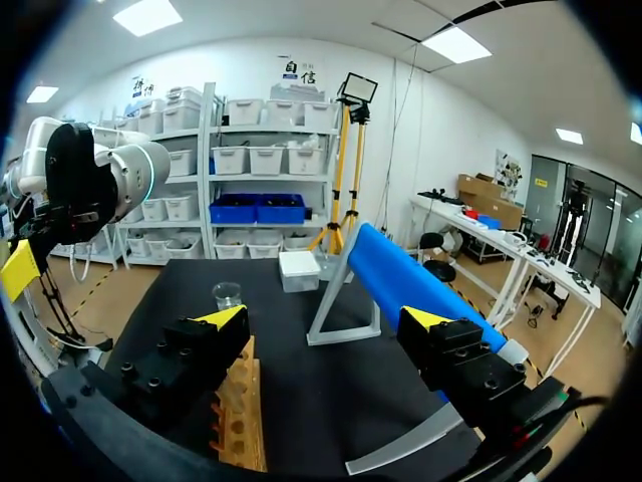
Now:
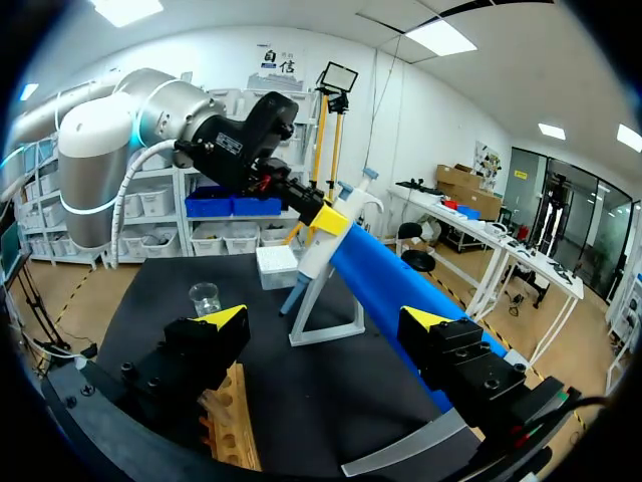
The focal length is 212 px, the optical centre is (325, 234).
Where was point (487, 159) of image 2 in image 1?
[507, 167]
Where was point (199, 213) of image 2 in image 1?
[223, 219]
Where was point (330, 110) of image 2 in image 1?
[352, 121]
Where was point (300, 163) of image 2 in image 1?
[323, 172]
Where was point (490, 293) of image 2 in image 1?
[509, 304]
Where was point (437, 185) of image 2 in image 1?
[459, 195]
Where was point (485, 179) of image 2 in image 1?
[506, 188]
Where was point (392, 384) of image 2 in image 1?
[404, 385]
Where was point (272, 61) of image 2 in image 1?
[293, 72]
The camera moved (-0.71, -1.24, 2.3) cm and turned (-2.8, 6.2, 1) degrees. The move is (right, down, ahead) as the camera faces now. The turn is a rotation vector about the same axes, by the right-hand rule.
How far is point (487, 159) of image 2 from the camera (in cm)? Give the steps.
Match in image 1: (507, 167)
Lens distortion: too large to triangulate
Depth by eye ~ 319.8 cm
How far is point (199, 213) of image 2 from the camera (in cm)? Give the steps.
Match in image 1: (223, 219)
Lens distortion: too large to triangulate
Depth by eye ~ 153.7 cm
